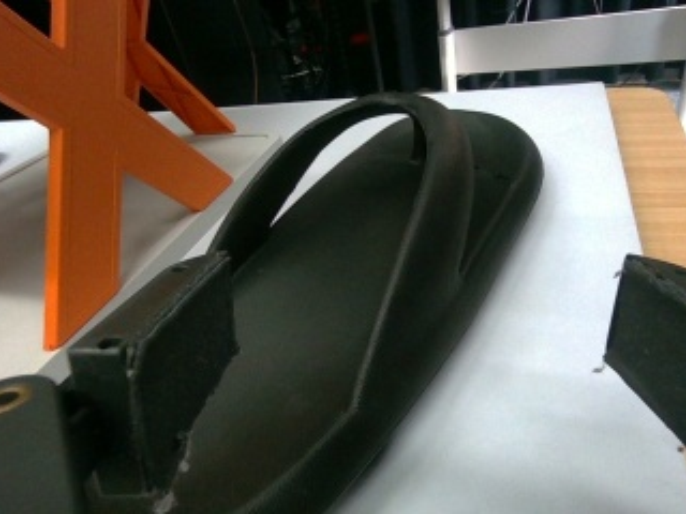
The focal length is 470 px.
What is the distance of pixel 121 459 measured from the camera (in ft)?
0.219

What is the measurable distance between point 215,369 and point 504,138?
224mm

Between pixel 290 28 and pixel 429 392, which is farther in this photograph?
pixel 290 28

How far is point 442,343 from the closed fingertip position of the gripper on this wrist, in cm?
5.4

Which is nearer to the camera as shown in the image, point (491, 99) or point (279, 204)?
point (279, 204)

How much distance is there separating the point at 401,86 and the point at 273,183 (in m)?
1.708

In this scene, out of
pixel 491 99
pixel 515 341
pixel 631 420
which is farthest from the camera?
pixel 491 99

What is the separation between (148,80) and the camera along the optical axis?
1.226 feet

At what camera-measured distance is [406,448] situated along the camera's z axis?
14.9 centimetres

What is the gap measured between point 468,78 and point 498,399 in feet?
6.158

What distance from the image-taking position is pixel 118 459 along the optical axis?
6.7 cm

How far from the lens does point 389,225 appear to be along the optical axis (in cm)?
22.0

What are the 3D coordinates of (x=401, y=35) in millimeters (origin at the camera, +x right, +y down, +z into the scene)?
(215, -801, 1665)

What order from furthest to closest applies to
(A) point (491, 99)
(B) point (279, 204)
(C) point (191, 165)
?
(A) point (491, 99), (C) point (191, 165), (B) point (279, 204)

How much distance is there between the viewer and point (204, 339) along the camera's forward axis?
0.275 ft

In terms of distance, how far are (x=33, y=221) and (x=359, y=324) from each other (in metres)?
0.270

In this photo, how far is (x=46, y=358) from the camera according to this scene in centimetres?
20.3

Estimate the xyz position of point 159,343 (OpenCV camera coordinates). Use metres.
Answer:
(-0.026, 0.012, 0.069)

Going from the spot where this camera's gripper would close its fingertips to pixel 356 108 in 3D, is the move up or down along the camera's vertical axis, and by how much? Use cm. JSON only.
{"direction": "up", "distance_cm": 7.9}

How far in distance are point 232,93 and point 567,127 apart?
162.6cm

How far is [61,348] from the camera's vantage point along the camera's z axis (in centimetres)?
20.7

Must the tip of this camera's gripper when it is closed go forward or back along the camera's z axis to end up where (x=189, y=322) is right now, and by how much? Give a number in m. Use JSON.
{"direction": "back", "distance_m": 0.033}

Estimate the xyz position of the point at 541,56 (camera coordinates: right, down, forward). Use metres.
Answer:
(0.664, -0.671, 1.509)

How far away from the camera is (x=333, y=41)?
180.2 centimetres

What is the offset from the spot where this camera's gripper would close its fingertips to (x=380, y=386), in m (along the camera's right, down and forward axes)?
(-0.005, 0.033, 0.029)

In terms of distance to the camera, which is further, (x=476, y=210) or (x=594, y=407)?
(x=476, y=210)

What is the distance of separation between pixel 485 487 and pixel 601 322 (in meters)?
0.082
